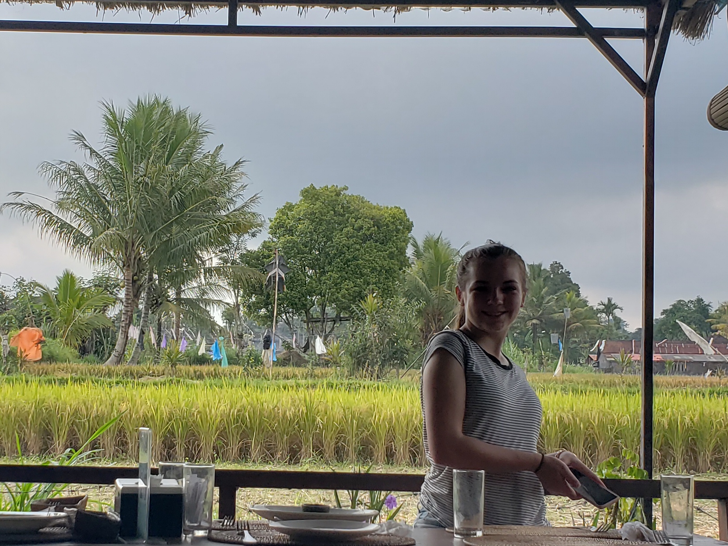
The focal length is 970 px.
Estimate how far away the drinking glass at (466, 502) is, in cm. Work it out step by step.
Opposite edges: (468, 469), (468, 536)
Real size: about 13.4 cm
Apparent size = 536 - 469 = 67 px
Distance = focal length * real size / apparent size = 970 * 13.4 / 67 = 194.0 cm
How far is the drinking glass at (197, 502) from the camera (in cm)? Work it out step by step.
Opposite edges: (199, 463), (198, 529)
Real size: about 13.0 cm
Apparent size = sqrt((199 - 198)^2 + (529 - 463)^2) = 66 px
Distance = focal length * real size / apparent size = 970 * 13.0 / 66 = 191.1 cm
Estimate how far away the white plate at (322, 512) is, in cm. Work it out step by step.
Opposite edges: (251, 511), (379, 513)
Real size: about 24.0 cm
Apparent size = sqrt((379 - 251)^2 + (513 - 511)^2) = 128 px
Distance = focal length * real size / apparent size = 970 * 24.0 / 128 = 181.9 cm
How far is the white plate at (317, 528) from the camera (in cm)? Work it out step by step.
Opposite edges: (271, 528), (378, 528)
Real size: about 19.2 cm
Apparent size = 378 - 271 = 107 px
Distance = focal length * real size / apparent size = 970 * 19.2 / 107 = 174.1 cm
